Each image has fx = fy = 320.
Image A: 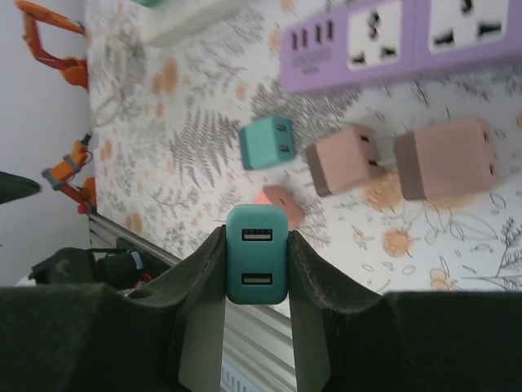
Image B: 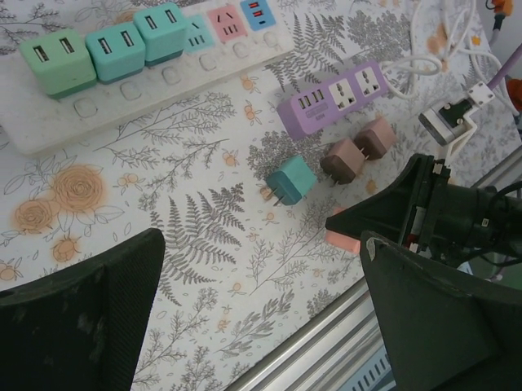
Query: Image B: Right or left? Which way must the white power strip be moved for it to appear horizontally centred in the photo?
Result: Right.
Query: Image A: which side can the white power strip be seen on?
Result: Left.
